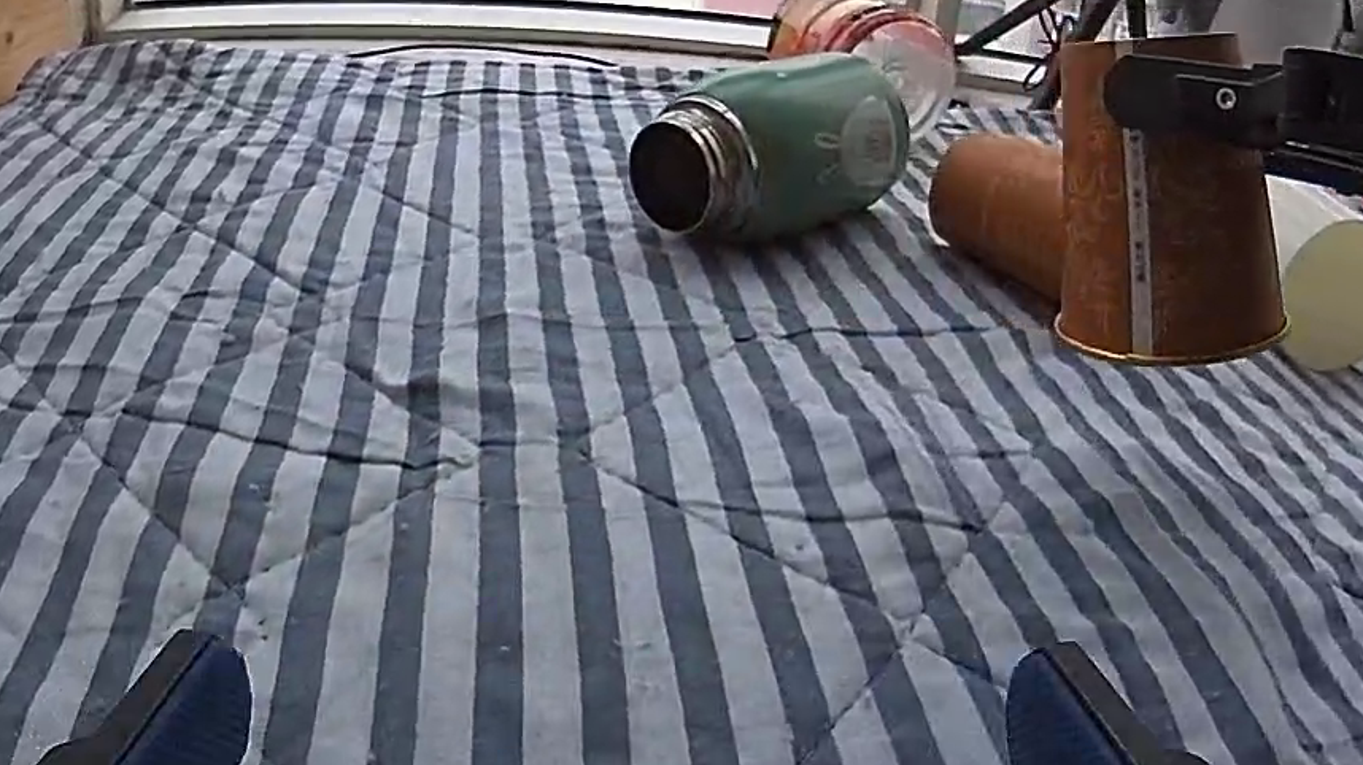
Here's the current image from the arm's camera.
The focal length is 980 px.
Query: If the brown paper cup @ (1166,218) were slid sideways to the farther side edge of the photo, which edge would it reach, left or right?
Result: Left
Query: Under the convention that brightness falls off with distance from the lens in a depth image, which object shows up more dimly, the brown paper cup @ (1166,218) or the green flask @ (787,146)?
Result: The green flask
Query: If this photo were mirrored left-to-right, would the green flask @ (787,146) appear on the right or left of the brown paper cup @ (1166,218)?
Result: Right
